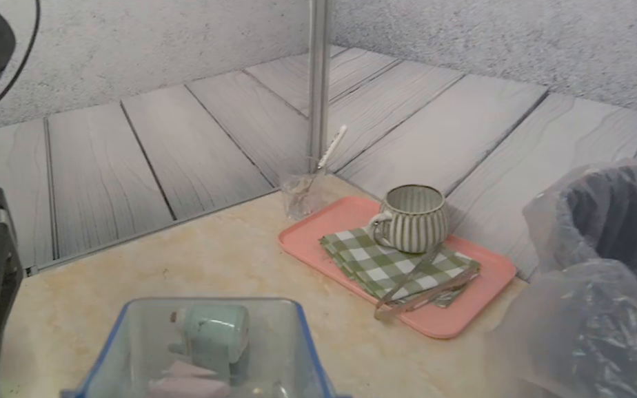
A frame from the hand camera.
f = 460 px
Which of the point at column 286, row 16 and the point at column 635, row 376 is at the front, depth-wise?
The point at column 635, row 376
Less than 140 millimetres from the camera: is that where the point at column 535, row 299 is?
No
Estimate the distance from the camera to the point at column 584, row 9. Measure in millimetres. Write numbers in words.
Six hundred twenty-three millimetres
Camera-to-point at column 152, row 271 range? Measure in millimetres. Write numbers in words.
Six hundred seventy-eight millimetres
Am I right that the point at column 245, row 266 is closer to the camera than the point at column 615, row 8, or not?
No
